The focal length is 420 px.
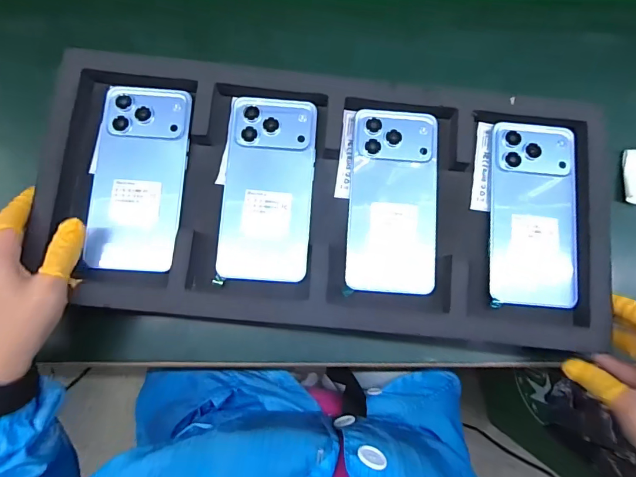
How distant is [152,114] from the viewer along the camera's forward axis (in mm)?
370

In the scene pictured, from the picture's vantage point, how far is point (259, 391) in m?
0.493

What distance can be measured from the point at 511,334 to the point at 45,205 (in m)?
0.398

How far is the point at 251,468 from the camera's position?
261mm

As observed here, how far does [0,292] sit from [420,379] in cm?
49.1

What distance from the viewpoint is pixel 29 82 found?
405mm

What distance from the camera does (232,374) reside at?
503mm

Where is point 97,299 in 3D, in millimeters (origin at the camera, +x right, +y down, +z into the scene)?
(-172, 48, 325)

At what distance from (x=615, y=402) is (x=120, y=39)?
1.807 ft

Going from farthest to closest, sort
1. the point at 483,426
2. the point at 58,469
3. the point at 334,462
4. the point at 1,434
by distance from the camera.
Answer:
1. the point at 483,426
2. the point at 58,469
3. the point at 1,434
4. the point at 334,462

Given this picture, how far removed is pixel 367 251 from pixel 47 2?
414 mm

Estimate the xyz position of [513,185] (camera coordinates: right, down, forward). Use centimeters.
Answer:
(17.4, -4.7, 36.9)

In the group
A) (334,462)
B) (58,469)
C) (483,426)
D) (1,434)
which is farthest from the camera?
(483,426)

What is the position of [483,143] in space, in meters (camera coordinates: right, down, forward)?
(0.153, -0.089, 0.386)

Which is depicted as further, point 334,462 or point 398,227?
point 398,227

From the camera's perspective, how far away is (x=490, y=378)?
3.396 feet

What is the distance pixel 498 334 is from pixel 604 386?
0.085 meters

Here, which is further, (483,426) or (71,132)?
(483,426)

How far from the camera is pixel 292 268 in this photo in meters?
0.353

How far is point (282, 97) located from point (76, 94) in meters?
0.178

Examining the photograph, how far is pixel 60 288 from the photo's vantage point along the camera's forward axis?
31.2 centimetres

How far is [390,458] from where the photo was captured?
0.281 meters

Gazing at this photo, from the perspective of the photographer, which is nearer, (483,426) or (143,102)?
(143,102)
